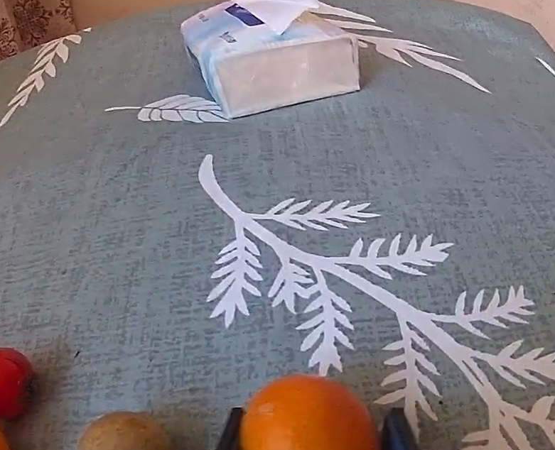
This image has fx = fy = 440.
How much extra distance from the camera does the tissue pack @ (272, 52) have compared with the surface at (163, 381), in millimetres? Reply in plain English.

Just about 110 mm.

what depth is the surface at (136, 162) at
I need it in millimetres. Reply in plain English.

It's 242 mm away.

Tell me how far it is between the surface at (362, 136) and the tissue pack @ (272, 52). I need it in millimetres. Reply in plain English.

Somewhere around 74 mm.

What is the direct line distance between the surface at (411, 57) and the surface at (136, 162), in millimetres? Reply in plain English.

Close to 227 mm.

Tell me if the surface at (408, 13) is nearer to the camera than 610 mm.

Yes.

